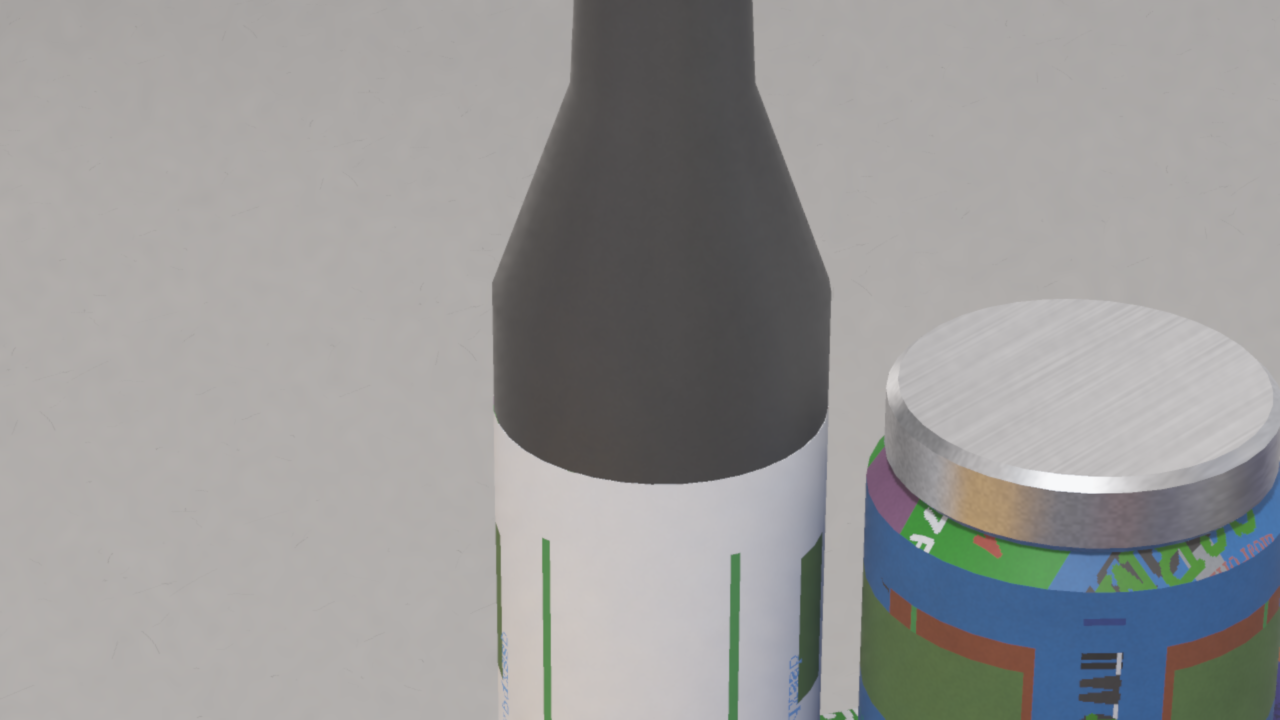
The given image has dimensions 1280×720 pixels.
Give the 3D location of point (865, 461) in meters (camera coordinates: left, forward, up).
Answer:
(-0.151, 2.661, -0.068)

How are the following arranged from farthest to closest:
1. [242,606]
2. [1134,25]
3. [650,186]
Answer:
[1134,25] → [242,606] → [650,186]

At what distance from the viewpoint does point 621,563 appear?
0.696 metres

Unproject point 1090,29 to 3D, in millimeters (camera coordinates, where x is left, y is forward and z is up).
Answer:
(-374, 3302, 274)

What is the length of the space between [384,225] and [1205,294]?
0.609 metres

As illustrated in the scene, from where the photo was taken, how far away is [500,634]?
72.9cm

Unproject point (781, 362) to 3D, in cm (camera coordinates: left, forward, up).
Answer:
(-2.4, 68.6, 0.0)

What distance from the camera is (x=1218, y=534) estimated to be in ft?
2.278

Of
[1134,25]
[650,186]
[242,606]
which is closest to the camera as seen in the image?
[650,186]

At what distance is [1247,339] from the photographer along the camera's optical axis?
2817 millimetres

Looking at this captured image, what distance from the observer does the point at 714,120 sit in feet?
2.208

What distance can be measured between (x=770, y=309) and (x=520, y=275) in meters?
0.044

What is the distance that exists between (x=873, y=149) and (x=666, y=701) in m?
2.403

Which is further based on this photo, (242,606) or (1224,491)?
(242,606)

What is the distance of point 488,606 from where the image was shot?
98.34 inches

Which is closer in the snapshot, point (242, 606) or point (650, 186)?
point (650, 186)

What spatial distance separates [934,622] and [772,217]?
7.9 centimetres

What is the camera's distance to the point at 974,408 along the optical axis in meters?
0.702

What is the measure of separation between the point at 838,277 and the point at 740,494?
87.15 inches

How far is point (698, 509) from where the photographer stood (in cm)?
69.1

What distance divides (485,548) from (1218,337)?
1850 millimetres

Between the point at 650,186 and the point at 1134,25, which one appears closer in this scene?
the point at 650,186

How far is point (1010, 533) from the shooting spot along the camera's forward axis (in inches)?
27.08
